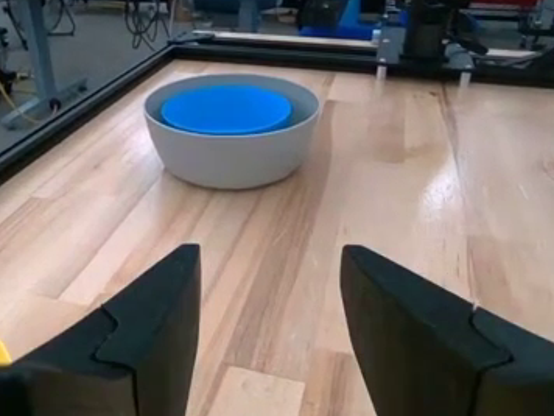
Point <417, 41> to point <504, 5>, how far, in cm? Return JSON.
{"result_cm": 443.3}
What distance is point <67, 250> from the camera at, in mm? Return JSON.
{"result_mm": 352}
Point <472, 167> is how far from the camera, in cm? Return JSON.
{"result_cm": 49.4}
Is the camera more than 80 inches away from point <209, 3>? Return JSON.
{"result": true}
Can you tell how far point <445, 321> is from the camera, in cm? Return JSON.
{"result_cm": 7.3}
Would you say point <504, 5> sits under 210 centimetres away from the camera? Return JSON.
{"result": false}
